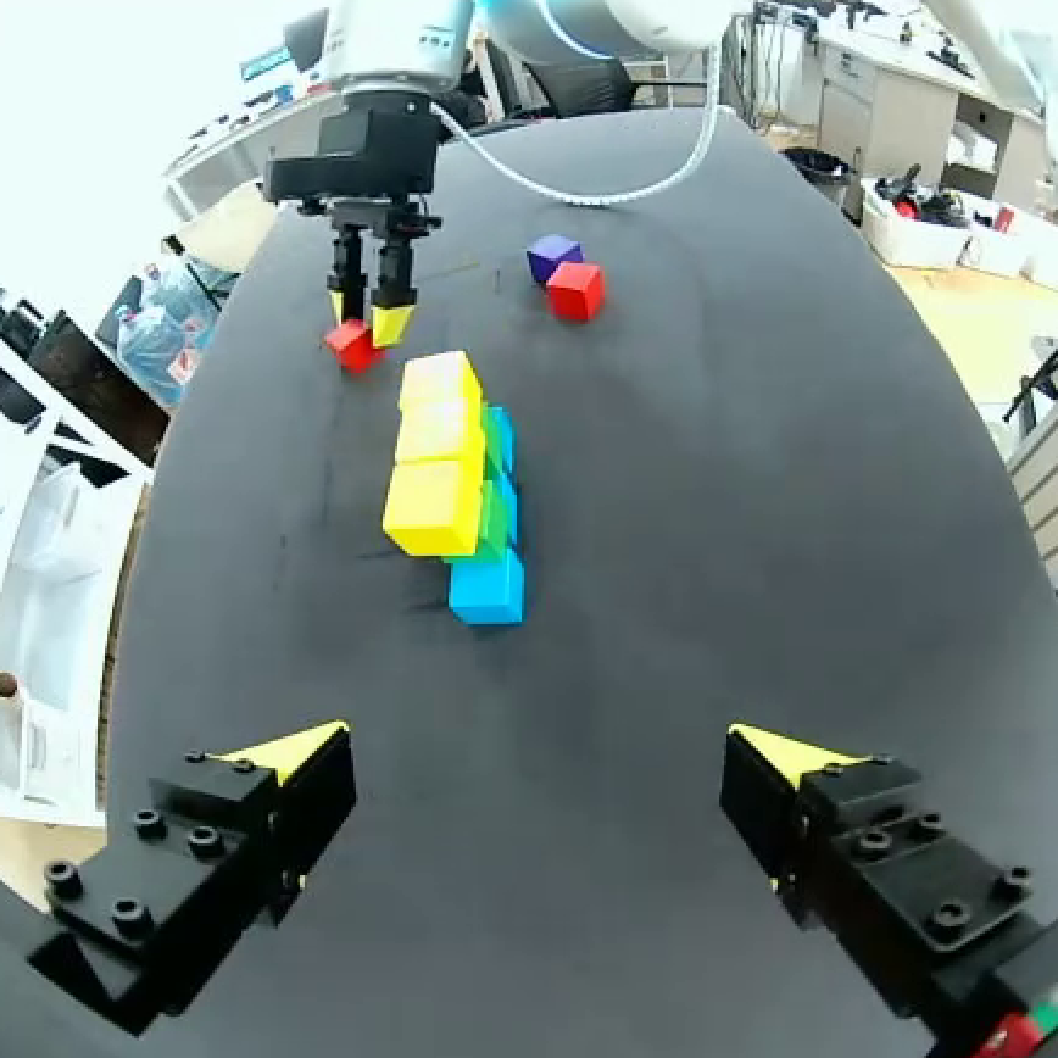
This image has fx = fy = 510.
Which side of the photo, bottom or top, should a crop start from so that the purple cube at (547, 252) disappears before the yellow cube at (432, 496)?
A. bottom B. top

B.

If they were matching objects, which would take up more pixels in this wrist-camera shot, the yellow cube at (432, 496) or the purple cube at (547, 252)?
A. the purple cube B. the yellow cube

B.

